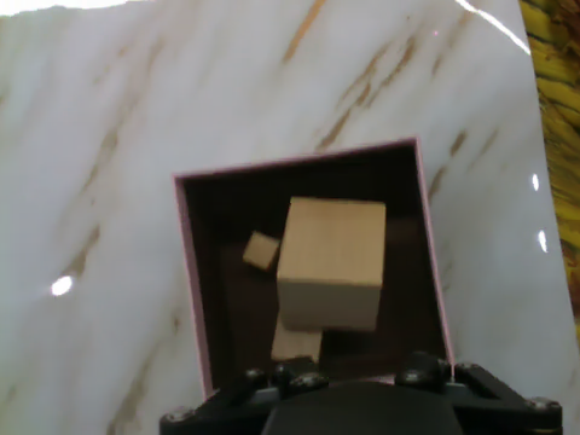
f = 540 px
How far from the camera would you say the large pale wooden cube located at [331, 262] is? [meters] 0.310
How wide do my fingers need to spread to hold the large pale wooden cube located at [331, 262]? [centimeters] 5.9
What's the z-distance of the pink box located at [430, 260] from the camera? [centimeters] 33.5
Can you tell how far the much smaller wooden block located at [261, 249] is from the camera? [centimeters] 36.3
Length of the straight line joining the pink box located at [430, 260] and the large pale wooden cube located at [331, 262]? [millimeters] 64
